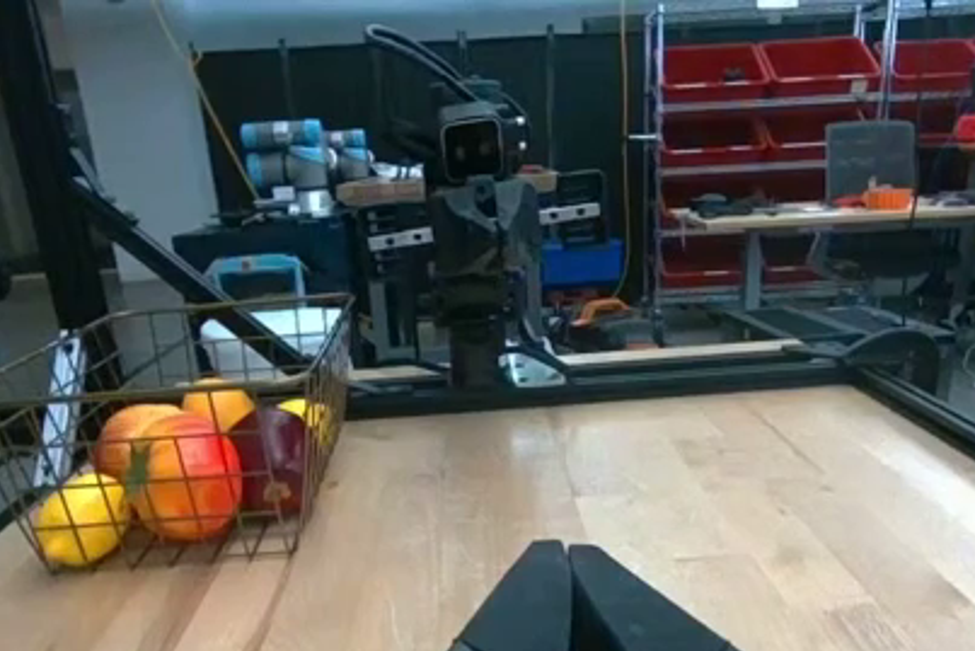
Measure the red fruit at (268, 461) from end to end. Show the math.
Physical size: about 7.3 cm
Edges: (263, 511), (275, 411)
Apparent size = sqrt((275 - 263)^2 + (511 - 411)^2) = 101 px
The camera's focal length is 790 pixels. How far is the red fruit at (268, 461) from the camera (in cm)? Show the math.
Depth = focal length * physical size / apparent size = 790 * 7.3 / 101 = 57.1 cm
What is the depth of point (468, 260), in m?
0.559
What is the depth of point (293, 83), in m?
3.676
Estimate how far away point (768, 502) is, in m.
0.539
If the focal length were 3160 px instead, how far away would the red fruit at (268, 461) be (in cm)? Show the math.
Depth = focal length * physical size / apparent size = 3160 * 7.3 / 101 = 228.4 cm
